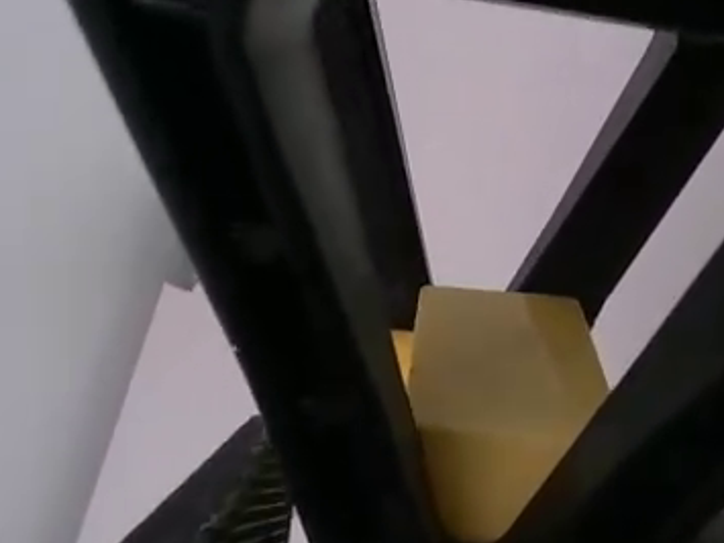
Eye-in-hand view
- How far sideways, vertically and forward or back is the smaller yellow block @ (506, 376) from the tool tip?
- 1cm right, then 2cm up, then 1cm back
